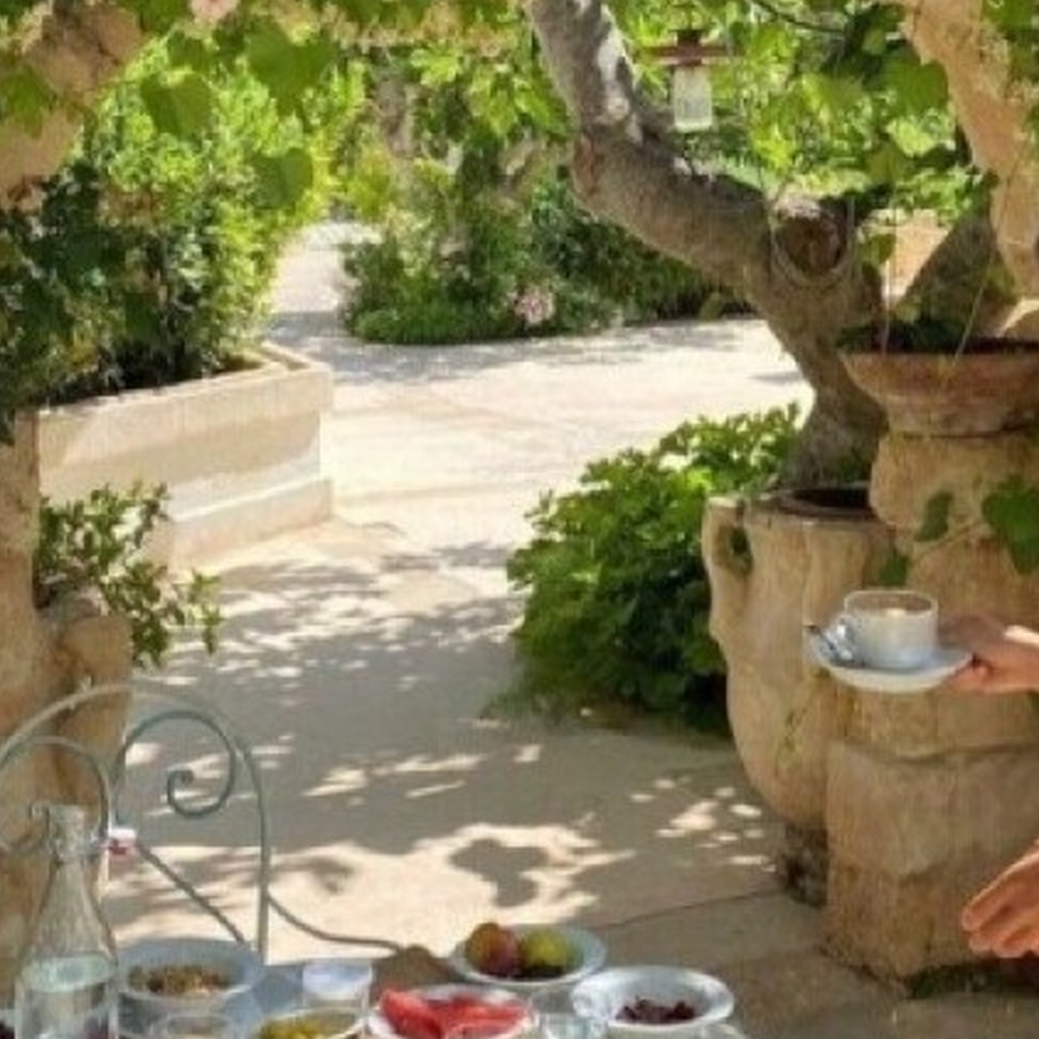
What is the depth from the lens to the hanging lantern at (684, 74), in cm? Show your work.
Edges: (689, 28), (689, 134)
True size parallel to the image plane ≈ 23.5 cm
Size in the image = 134 - 28 = 106 px
Focal length ≈ 2380 px
Depth = focal length · true size / size in the image = 2380 · 23.5 / 106 = 527.6 cm
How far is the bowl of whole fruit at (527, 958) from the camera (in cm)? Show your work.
Edges: (450, 956), (605, 962)
True size parallel to the image plane ≈ 16.3 cm
Size in the image = √((605 - 450)² + (962 - 956)²) = 155 px
Depth = focal length · true size / size in the image = 2380 · 16.3 / 155 = 250.3 cm
